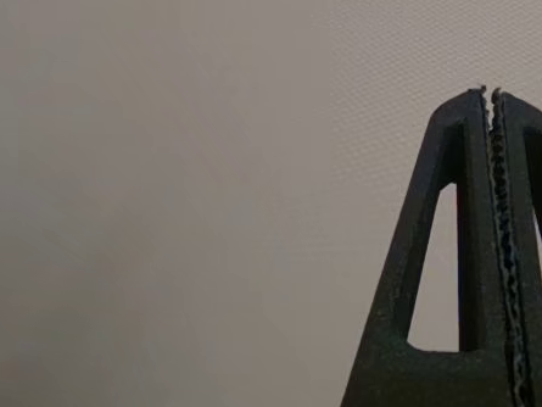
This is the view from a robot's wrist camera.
Given the spot at pixel 323,267 and the spot at pixel 436,18, return the one closer to the camera. The spot at pixel 436,18, I think.
Which one is more distant from the lens: the spot at pixel 144,60 or the spot at pixel 34,235? I'd go with the spot at pixel 34,235.
the spot at pixel 157,88 vs the spot at pixel 29,269, which is further away The spot at pixel 29,269 is the farther one.
Distance of the spot at pixel 29,269 relative to the spot at pixel 157,88? 190 millimetres or so.
how about the spot at pixel 167,121, is it farther than 1000 millimetres from the camera
Yes or no? No
Let me check the distance from the spot at pixel 436,18 to the spot at pixel 144,60. They're about 165 millimetres apart.
